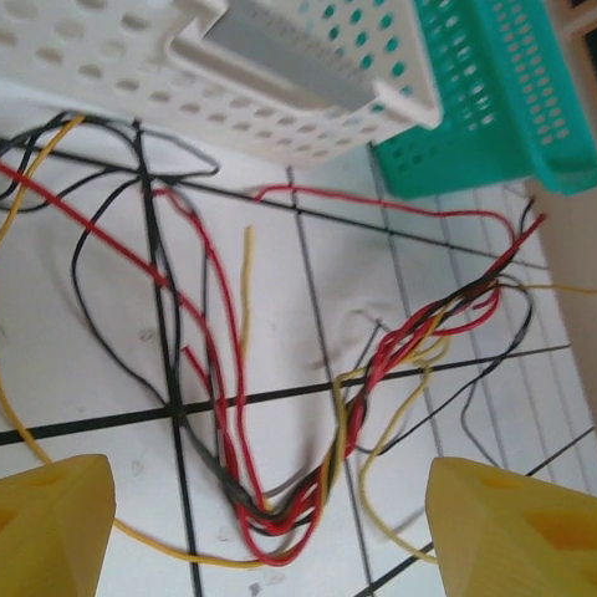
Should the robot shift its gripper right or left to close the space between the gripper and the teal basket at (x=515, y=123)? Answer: Right.
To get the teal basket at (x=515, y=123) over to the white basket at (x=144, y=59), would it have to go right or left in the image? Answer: Left.
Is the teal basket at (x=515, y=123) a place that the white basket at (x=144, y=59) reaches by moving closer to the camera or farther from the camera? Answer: Farther.
